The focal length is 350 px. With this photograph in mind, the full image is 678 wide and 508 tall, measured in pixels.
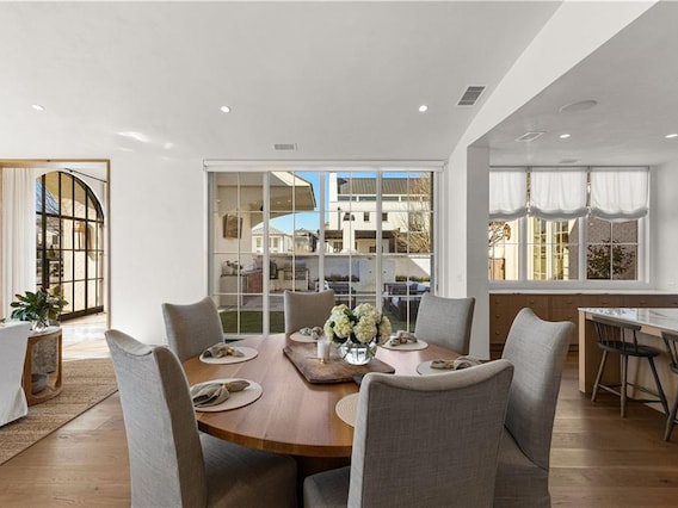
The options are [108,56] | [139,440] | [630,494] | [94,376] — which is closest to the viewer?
[139,440]

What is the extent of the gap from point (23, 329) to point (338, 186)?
366 cm

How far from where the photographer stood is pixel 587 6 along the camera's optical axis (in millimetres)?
2282

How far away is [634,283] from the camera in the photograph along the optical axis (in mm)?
5265

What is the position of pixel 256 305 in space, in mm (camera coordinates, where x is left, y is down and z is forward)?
(1182, 733, 4904)

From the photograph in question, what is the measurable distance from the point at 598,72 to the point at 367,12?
1667mm

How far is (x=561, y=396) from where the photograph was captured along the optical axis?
326cm

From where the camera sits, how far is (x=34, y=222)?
5.48m

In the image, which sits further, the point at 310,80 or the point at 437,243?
the point at 437,243

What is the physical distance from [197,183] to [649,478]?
16.5 ft

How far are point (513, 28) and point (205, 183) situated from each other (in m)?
3.77

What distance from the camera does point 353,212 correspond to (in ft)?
16.1

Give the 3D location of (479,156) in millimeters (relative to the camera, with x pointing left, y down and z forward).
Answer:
(-1602, -1119, 4106)

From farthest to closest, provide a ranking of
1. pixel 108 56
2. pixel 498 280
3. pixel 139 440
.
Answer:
1. pixel 498 280
2. pixel 108 56
3. pixel 139 440

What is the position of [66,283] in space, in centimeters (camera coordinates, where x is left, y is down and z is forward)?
(545, 58, 674)

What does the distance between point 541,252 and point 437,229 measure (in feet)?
5.65

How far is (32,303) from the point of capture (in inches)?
118

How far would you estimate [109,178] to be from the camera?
14.7ft

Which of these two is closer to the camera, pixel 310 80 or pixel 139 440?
pixel 139 440

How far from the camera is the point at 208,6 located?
8.34 feet

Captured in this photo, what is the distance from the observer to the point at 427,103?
362 cm

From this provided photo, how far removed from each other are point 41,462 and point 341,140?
3.94 m

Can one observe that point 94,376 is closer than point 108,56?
No
